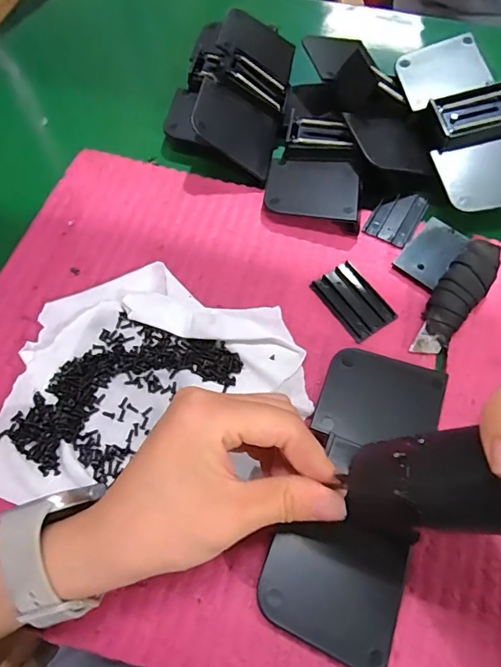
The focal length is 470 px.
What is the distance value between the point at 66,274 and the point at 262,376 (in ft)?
0.54

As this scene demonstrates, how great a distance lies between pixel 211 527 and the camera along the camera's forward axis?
20.1 centimetres

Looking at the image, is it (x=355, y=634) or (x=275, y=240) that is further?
(x=275, y=240)

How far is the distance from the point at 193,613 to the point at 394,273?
0.25m

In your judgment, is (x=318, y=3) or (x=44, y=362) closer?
(x=44, y=362)

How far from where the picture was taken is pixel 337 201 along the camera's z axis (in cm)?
35.4

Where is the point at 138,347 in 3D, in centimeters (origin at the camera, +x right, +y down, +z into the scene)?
(-7.5, 0.9, 31.5)

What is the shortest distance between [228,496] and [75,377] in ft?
0.49

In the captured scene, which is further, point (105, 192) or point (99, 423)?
point (105, 192)

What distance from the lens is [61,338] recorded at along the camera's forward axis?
31.4cm

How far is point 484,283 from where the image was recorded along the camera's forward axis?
12.16 inches

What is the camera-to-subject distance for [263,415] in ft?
0.69

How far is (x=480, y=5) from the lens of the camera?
27.07 inches

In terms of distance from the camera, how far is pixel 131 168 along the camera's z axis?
38.7 centimetres

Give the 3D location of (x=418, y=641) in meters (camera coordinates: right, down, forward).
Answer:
(0.089, 0.163, 0.248)

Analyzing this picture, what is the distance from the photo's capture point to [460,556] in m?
0.26

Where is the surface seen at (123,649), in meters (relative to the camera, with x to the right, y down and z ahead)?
(-0.067, 0.166, 0.246)

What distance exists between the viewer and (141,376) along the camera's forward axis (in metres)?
0.31

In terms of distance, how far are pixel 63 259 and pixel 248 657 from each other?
0.28m

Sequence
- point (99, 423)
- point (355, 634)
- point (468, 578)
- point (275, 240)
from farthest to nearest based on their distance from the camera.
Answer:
1. point (275, 240)
2. point (99, 423)
3. point (468, 578)
4. point (355, 634)

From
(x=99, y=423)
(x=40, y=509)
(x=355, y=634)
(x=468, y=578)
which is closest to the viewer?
(x=40, y=509)

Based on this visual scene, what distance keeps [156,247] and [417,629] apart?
29.5 centimetres

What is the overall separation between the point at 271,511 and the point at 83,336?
0.591ft
